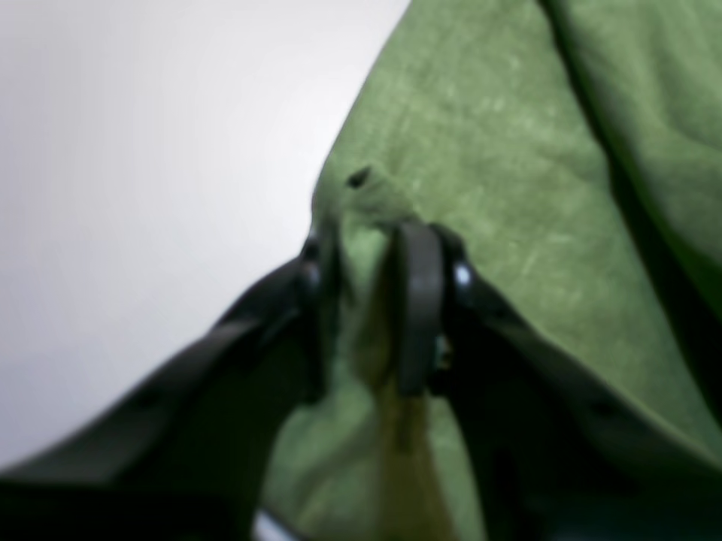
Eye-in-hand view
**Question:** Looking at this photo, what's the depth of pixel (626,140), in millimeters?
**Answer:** 146

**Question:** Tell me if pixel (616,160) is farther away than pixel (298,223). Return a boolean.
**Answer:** true

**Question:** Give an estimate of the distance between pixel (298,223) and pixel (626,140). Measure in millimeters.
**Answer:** 122

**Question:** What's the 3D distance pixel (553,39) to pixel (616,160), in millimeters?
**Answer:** 52

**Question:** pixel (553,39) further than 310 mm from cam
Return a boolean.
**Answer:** false

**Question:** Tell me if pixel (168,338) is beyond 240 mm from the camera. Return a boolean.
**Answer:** false

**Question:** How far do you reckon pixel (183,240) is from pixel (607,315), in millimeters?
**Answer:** 143

